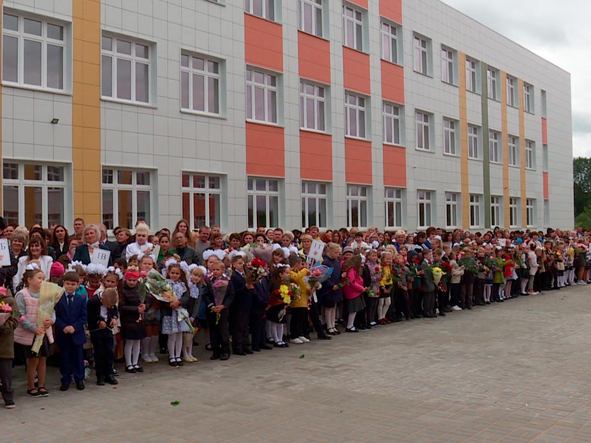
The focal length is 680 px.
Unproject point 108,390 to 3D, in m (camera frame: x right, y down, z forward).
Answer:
(-2.34, 2.12, 8.43)

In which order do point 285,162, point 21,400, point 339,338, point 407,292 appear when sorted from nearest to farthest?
point 21,400 < point 339,338 < point 407,292 < point 285,162

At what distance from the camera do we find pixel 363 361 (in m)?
10.4

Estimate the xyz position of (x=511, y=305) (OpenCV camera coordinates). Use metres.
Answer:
(5.84, 2.26, 18.94)

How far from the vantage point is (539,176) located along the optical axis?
141 feet

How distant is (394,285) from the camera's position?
1509 centimetres

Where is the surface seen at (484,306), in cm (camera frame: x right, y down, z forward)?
(507, 228, 1872)

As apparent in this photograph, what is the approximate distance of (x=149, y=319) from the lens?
10.0 m

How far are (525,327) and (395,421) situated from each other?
26.2ft

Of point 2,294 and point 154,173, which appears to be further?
point 154,173

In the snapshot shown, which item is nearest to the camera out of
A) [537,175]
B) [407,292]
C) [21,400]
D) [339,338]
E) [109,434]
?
[109,434]

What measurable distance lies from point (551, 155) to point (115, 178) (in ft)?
114

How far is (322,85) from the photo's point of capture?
80.7 feet

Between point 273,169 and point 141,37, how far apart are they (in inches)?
248

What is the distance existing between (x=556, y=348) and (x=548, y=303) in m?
8.24

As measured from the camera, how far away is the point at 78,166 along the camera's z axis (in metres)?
16.0

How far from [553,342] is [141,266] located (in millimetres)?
7180

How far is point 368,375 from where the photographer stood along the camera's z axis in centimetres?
928

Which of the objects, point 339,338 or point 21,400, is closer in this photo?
point 21,400

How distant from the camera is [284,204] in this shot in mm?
22354

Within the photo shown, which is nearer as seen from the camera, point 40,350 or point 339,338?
point 40,350

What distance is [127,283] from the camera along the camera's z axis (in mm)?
9527

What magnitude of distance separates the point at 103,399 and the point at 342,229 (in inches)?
408
